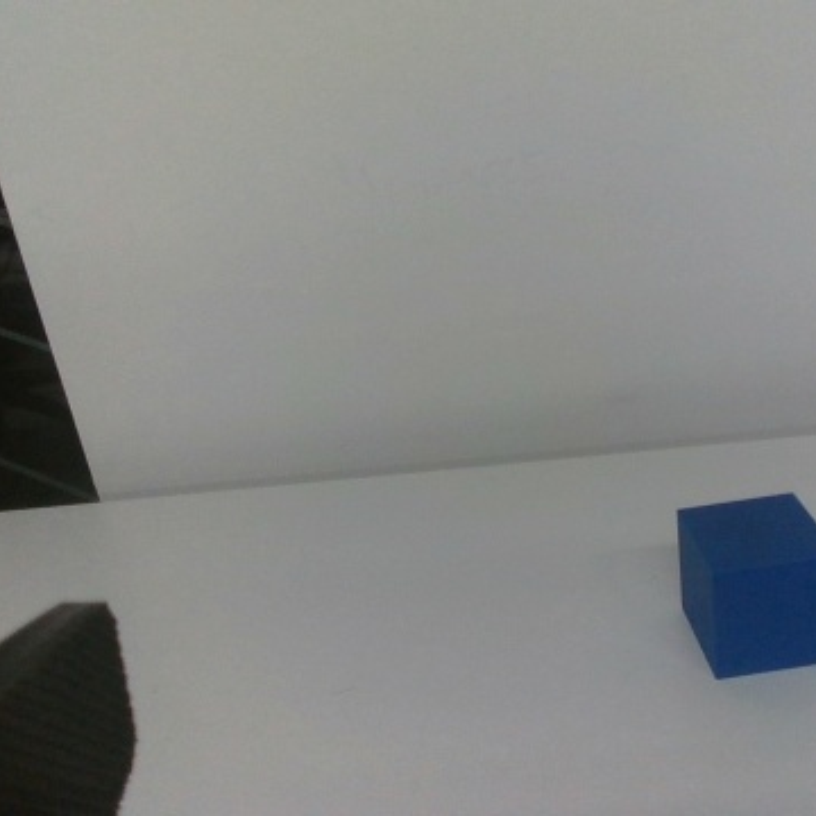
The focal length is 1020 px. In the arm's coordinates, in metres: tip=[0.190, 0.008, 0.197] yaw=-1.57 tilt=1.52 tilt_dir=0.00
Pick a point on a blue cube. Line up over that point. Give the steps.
Blue cube: pixel (755, 583)
Spot straight below the gripper: below the picture
Gap right in the picture ≈ 0.086 m
Gap up in the picture ≈ 0.228 m
Picture right, in the arm's axes = (cos(yaw), sin(yaw)) = (cos(-1.57), sin(-1.57)) = (0.001, -1.000)
Picture up, in the arm's axes = (-sin(yaw), cos(yaw)) = (1.000, 0.001)
Move = gap right * picture right + gap up * picture up = 0.086 * (0.001, -1.000) + 0.228 * (1.000, 0.001) = (0.228, -0.086) m
Goal = tip + move = (0.190, 0.008) + (0.228, -0.086) = (0.418, -0.078) m
Length of the move = sqrt(0.228^2 + (-0.086)^2) = 0.244 m
Lined up before moving (within 0.02 m)? 0.244 >= 0.02, so no
